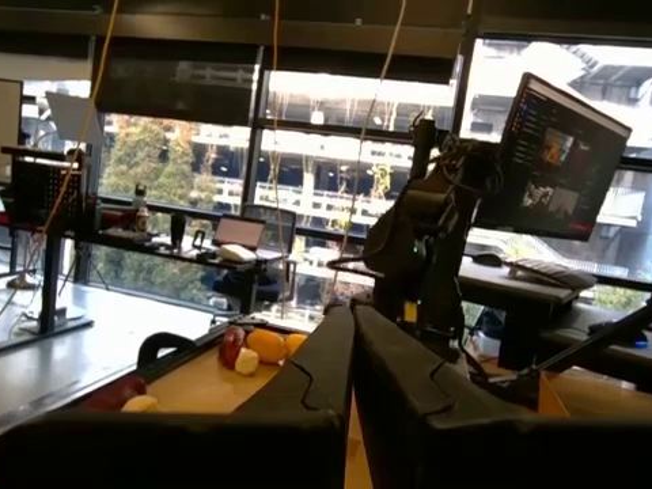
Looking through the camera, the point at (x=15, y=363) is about 2.37 meters away.
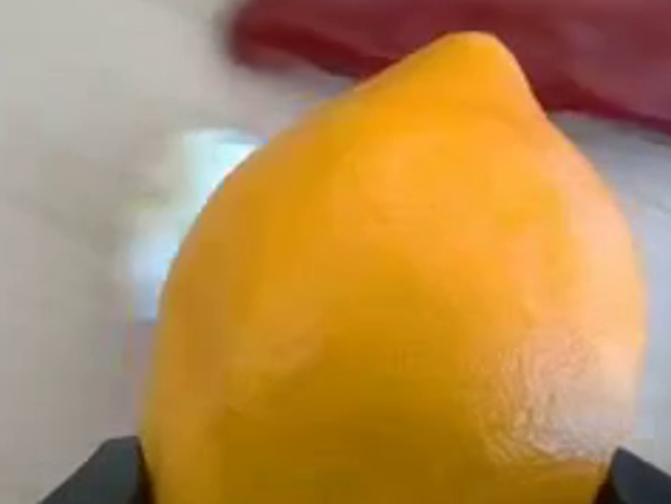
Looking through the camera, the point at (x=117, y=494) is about 0.09 meters away.
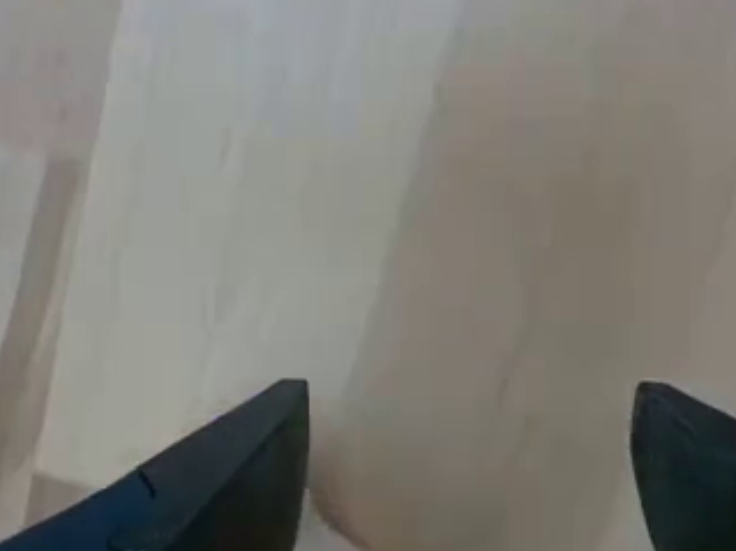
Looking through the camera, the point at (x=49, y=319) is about 0.24 meters away.
